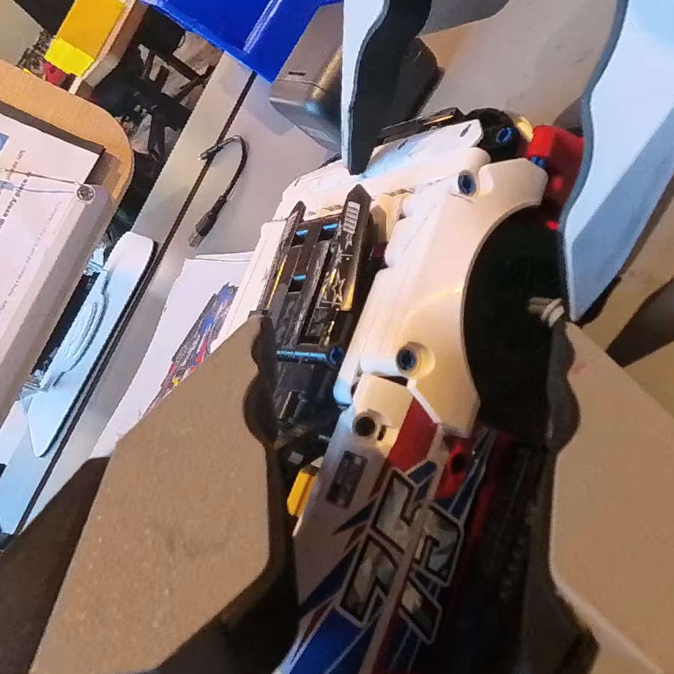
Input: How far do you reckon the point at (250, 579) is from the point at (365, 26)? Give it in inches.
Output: 5.5
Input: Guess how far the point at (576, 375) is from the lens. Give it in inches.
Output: 4.1
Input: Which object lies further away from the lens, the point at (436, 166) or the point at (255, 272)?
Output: point at (255, 272)
